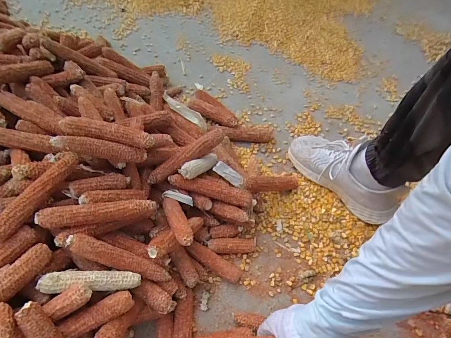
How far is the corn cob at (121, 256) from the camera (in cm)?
48.3
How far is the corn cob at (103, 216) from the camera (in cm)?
48.1
